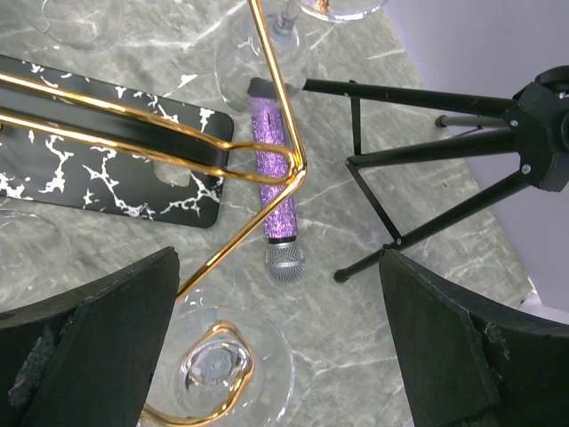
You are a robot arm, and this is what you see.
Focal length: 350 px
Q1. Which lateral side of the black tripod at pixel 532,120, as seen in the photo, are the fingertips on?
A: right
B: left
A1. B

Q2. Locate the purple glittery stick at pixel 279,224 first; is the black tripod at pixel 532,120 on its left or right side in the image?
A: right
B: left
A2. A

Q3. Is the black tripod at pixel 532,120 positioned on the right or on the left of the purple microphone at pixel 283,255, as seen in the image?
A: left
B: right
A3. B

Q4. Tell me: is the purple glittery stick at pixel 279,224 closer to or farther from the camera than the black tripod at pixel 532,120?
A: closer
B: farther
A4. B

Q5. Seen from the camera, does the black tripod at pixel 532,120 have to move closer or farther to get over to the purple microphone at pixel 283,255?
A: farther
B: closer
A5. A

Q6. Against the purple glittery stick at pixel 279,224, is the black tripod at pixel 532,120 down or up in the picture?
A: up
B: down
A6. A

